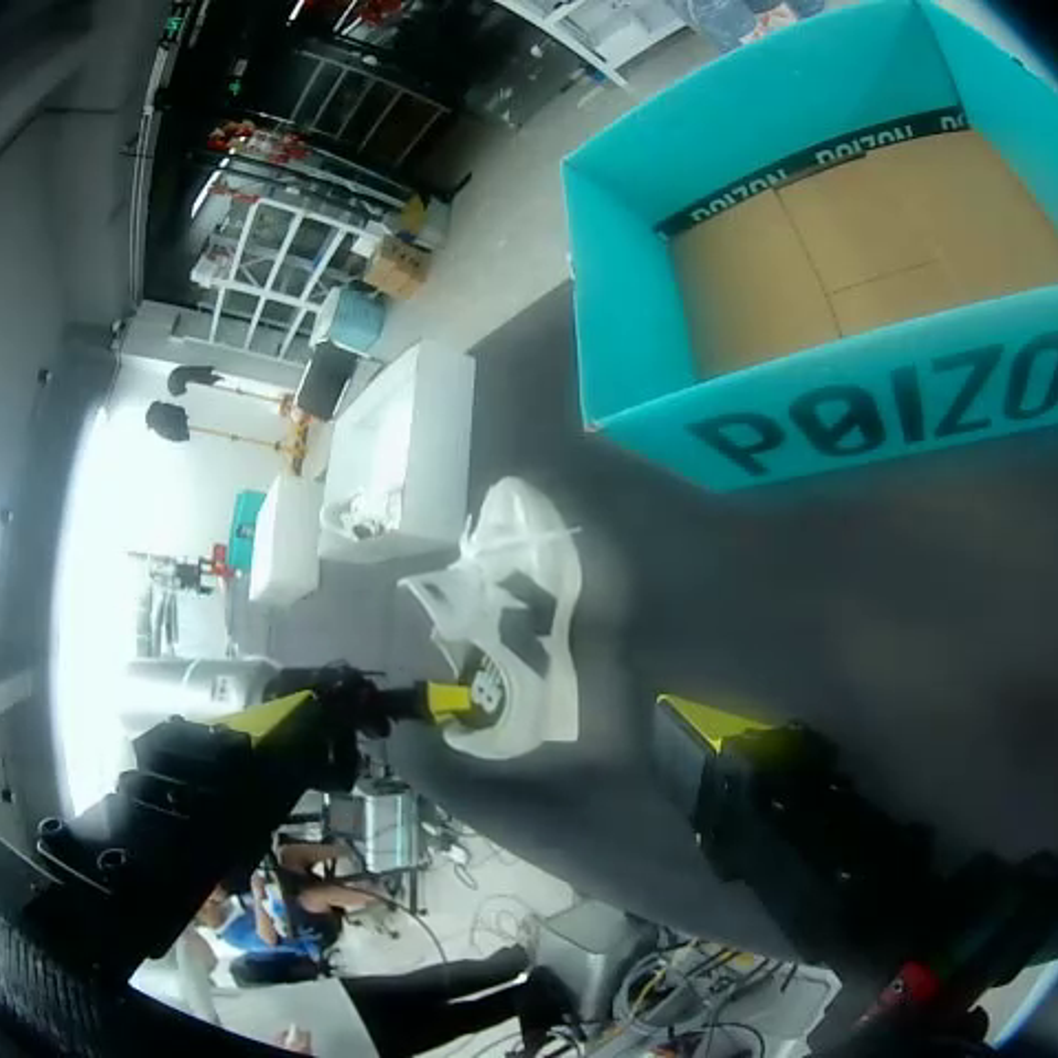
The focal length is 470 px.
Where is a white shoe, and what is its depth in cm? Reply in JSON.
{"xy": [499, 607], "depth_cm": 42.4}
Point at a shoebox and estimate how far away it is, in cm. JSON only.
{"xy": [397, 270], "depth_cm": 286.5}
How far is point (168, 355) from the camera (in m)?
3.807
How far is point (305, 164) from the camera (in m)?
2.295
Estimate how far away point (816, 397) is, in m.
0.180
